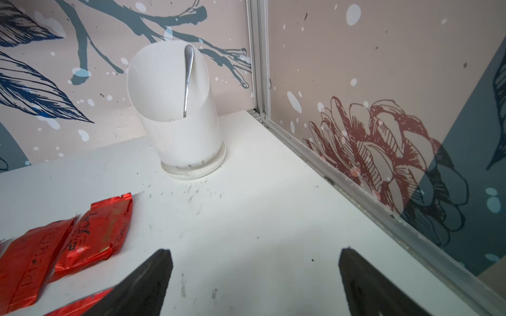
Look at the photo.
**Question:** Please say distance from gripper finger tip until the spoon located at x=189, y=57. In centimeters, please. A rough figure will do.
**Answer:** Distance is 29 cm.

